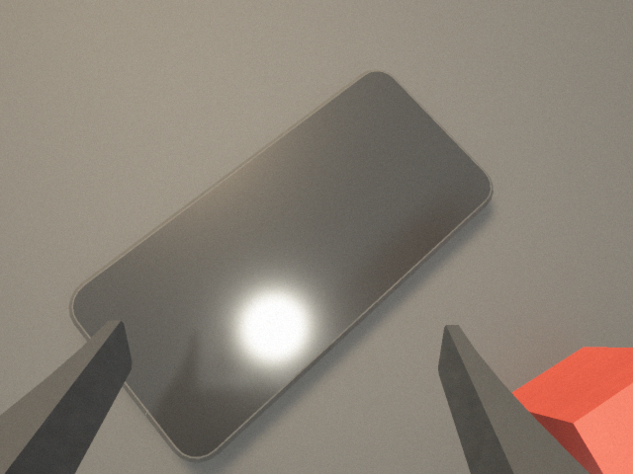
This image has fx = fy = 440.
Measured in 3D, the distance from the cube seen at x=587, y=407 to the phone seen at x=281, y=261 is ninety-nine millimetres.
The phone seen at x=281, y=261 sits one hundred fifty-one millimetres from the camera.
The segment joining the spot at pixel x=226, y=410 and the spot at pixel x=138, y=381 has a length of twenty-nine millimetres.
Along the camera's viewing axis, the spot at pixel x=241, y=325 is one hundred forty-five millimetres out.
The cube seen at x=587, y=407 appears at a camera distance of one hundred twenty millimetres.
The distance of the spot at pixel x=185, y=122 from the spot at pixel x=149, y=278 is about sixty-two millimetres.
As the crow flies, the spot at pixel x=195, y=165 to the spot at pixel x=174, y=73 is forty millimetres.
